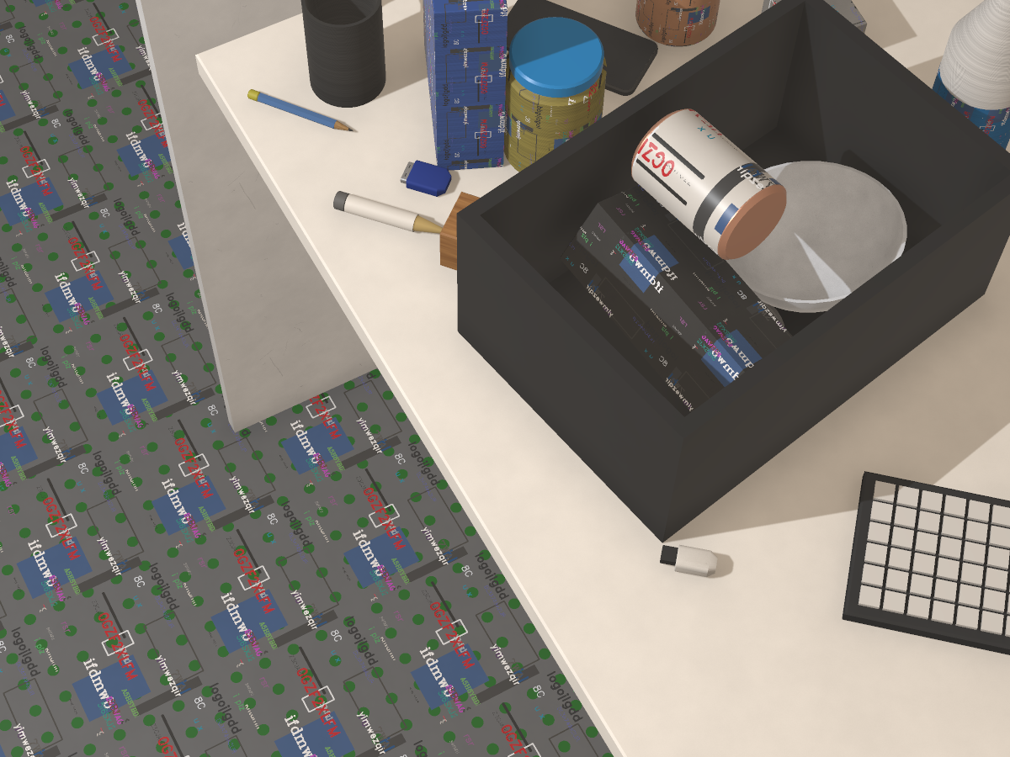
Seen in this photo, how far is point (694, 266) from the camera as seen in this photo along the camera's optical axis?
1487 millimetres

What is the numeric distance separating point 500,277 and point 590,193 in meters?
0.145

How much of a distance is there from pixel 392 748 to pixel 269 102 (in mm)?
954

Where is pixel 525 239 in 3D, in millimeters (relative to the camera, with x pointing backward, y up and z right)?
(-1518, 114, 17)

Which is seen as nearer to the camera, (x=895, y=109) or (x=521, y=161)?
(x=895, y=109)

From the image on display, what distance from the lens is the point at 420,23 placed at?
176.3 centimetres

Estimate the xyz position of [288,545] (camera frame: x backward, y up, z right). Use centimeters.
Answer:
(-246.8, -22.3, -28.9)

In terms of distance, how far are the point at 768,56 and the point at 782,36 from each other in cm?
2.1

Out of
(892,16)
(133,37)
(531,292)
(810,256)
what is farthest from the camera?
(133,37)

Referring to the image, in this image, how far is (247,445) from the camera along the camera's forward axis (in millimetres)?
2546

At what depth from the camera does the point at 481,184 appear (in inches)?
65.54

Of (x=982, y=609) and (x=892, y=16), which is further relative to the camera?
(x=892, y=16)

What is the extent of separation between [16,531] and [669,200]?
132.0cm

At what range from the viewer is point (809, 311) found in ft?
5.061

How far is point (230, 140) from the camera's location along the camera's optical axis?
2057 millimetres

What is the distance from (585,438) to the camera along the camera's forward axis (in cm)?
148.7

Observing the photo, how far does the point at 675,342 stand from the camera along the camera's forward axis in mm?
1478
